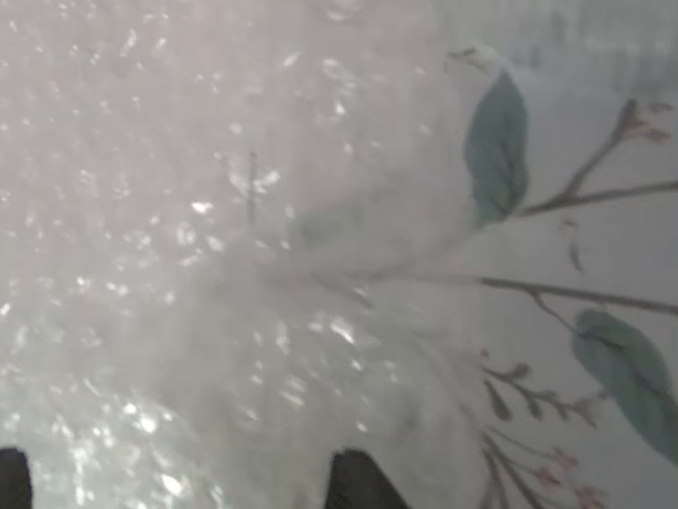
pixel (447, 8) distance from lens - 14 centimetres
pixel (361, 413) camera distance - 13 centimetres
distance pixel (623, 245) to pixel (173, 352) - 9 centimetres
pixel (468, 35) vs pixel (5, 153) nearer - Pixel (468, 35)
